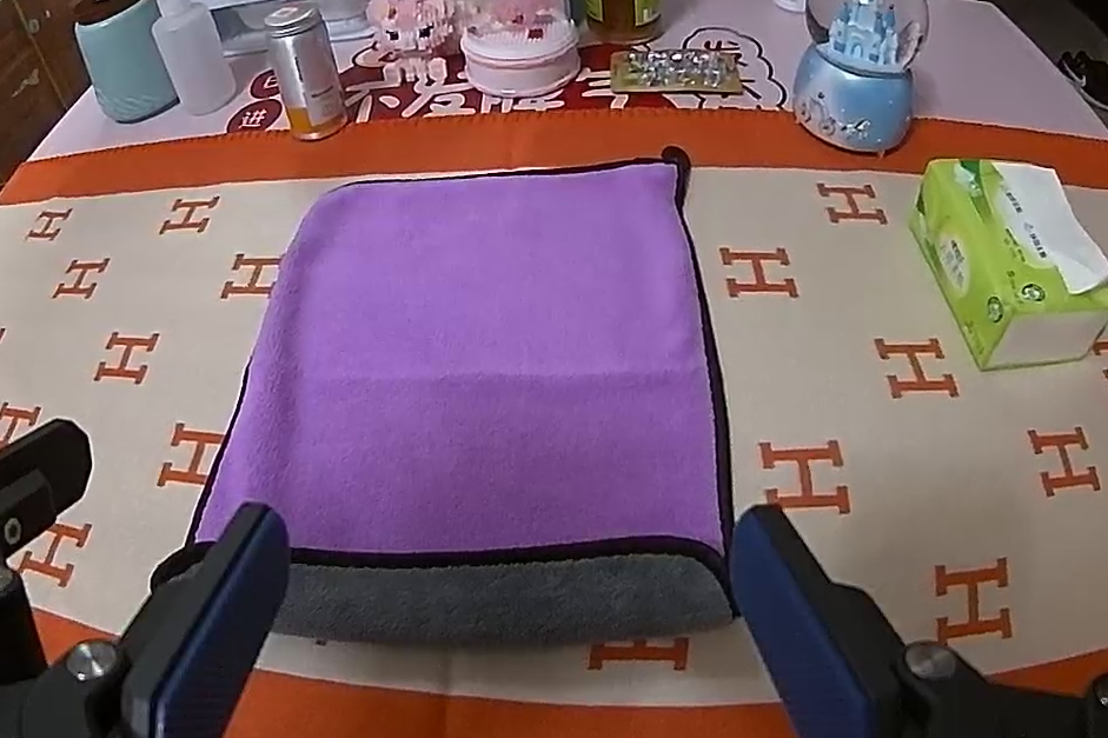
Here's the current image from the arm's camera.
If both were equally far from the lens, would the towel @ [484, 384] block more of the view behind it than the tissue pack?
=> yes
In an unaltered print of this photo, which half, right or left, should you tell a friend to check for the tissue pack?
=> right
